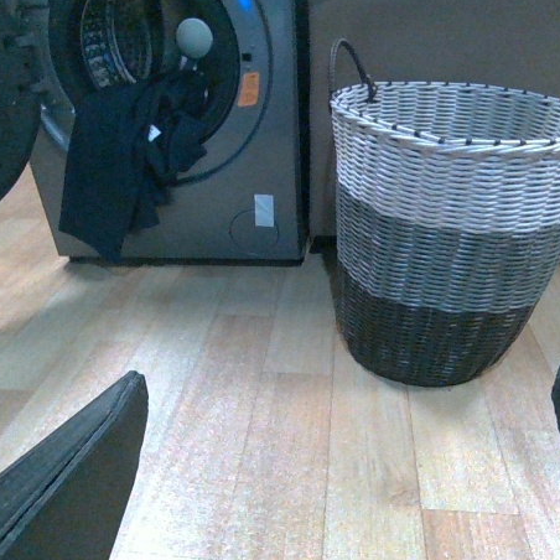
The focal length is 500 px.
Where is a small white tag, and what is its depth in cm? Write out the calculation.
Location: (263, 201)
Endpoints: (264, 195), (264, 226)
Apparent size = 226 − 195 = 31 px
True size ≈ 7.0 cm
Depth = focal length × true size / apparent size = 500 × 7.0 / 31 = 112.9 cm
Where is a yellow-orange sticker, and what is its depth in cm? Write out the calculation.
Location: (249, 94)
Endpoints: (247, 105), (253, 72)
Apparent size = √((253 − 247)² + (105 − 72)²) = 34 px
True size ≈ 6.2 cm
Depth = focal length × true size / apparent size = 500 × 6.2 / 34 = 91.2 cm
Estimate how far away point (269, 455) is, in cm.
71.1
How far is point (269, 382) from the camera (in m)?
0.839
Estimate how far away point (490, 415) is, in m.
0.774
